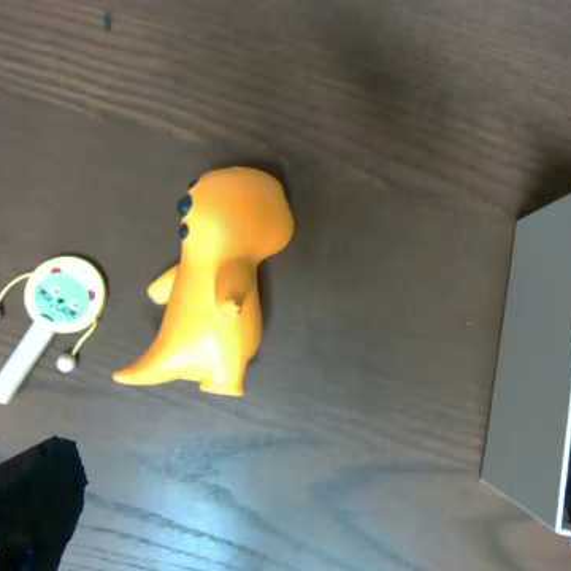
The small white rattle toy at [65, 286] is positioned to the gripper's left.
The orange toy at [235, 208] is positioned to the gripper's left.
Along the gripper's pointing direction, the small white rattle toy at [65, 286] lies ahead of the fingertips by 23.1 cm.
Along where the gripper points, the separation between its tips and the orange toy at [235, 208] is 21.7 cm.
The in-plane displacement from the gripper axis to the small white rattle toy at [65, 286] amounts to 16.6 cm to the left and 7.6 cm down.
